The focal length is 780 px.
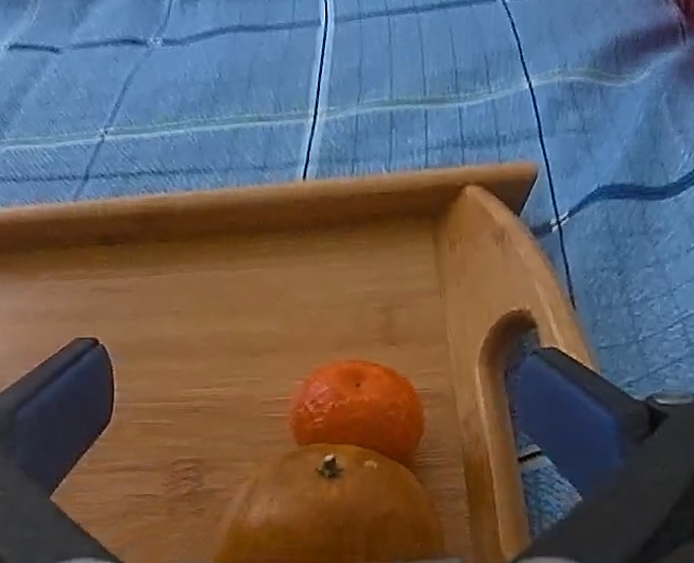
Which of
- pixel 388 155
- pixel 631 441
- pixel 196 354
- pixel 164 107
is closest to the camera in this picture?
pixel 631 441

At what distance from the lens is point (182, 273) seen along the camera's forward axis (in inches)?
11.99

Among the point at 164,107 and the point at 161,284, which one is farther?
the point at 164,107

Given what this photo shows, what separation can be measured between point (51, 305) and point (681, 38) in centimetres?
35.2

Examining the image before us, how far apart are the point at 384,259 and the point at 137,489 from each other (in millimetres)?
124

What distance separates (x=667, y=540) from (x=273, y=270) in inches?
9.42

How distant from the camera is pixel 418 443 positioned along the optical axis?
22.2 cm

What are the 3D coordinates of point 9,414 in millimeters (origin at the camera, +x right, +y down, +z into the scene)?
(-45, 19, 99)

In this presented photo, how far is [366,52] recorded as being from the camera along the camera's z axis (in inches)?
16.78

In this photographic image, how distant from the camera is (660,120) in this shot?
0.34 m

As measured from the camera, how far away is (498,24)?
0.43m

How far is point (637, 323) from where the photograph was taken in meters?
0.26

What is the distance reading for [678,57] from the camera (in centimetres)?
38.5

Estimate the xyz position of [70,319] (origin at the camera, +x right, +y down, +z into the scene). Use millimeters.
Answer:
(-105, 16, 291)

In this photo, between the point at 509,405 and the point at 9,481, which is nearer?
the point at 9,481

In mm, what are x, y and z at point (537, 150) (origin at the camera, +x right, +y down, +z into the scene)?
(86, -58, 348)

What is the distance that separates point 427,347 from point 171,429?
0.290ft

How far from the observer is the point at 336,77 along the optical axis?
0.41 m

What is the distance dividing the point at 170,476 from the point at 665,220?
0.679ft

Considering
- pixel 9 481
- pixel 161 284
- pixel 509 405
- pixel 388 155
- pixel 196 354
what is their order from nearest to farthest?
pixel 9 481 < pixel 509 405 < pixel 196 354 < pixel 161 284 < pixel 388 155

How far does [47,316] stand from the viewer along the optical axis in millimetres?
293

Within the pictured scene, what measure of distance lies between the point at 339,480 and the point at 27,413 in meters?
0.09

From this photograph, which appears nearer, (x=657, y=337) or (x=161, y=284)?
(x=657, y=337)
